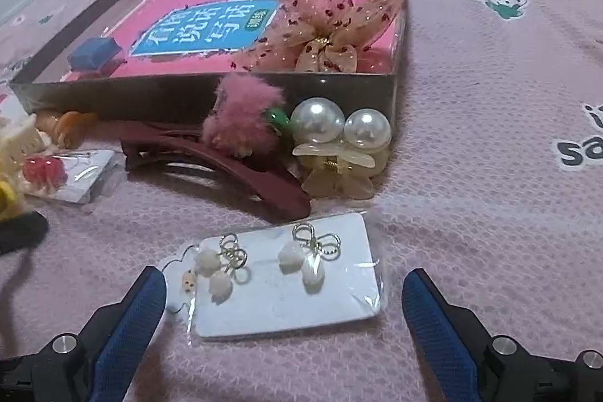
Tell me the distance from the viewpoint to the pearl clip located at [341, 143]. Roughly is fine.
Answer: 6 in
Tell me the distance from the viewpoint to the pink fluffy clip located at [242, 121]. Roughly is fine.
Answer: 6 in
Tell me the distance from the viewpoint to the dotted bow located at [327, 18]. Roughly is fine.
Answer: 8 in
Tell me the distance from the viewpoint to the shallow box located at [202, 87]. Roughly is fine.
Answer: 7 in
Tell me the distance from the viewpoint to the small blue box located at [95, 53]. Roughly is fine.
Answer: 10 in
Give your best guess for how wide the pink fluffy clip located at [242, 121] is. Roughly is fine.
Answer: 1 in
